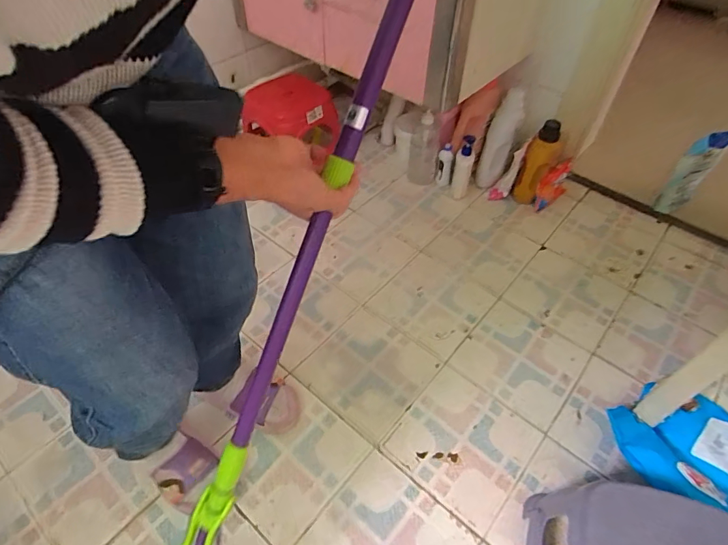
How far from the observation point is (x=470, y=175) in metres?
1.309

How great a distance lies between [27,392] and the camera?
0.908 metres

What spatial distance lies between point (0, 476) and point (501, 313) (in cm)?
106.3

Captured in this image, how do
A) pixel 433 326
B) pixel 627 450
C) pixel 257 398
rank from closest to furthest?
pixel 257 398
pixel 627 450
pixel 433 326

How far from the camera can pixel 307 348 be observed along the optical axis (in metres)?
0.994

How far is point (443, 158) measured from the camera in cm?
131.1

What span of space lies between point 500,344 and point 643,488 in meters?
0.410

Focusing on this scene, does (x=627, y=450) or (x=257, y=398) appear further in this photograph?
(x=627, y=450)

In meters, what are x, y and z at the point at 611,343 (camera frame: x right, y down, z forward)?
(0.552, 0.159, 0.989)

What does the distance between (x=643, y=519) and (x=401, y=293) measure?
2.083 feet

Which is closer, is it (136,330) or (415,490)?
(136,330)

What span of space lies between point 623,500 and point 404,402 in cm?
41.2

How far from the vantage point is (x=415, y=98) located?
3.406ft

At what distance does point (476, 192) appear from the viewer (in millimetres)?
1306

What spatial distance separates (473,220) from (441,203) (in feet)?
0.372

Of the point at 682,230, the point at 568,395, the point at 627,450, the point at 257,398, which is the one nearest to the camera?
the point at 257,398

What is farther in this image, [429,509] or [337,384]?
[337,384]

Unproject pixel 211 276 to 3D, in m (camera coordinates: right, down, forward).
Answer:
(-0.201, 0.006, 0.586)

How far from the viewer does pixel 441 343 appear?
1000 millimetres

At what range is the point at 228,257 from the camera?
0.590m

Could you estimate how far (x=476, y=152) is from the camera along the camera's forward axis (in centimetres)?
129.9

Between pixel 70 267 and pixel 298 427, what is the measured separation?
2.022ft

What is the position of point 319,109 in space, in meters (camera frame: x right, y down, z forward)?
(-0.129, -0.468, 1.276)
